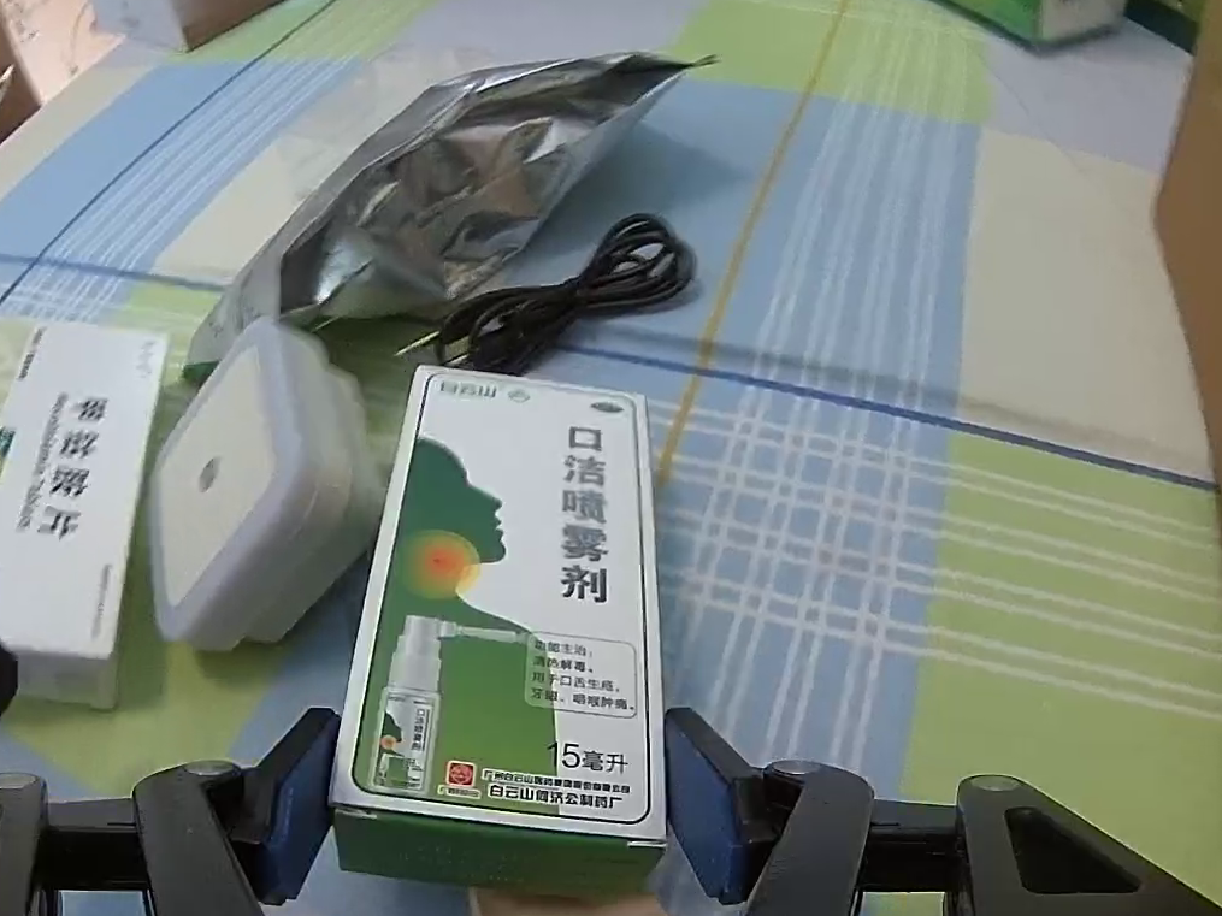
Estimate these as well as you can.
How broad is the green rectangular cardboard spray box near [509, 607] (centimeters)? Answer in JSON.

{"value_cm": 4.8}

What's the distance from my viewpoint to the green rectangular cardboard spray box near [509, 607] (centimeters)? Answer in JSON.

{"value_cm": 14.5}

